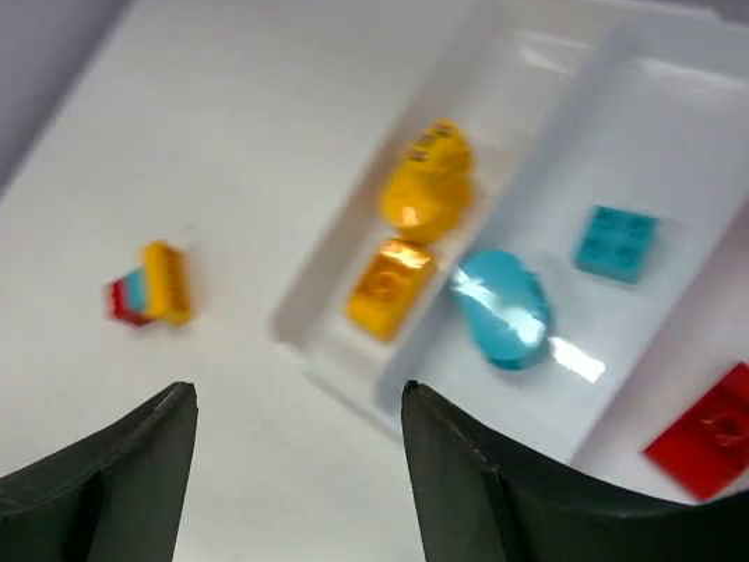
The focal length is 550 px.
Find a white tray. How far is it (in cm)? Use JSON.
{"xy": [647, 133], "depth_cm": 29.6}
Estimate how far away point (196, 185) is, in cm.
45.7
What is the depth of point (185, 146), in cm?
47.6
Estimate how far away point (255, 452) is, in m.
0.37
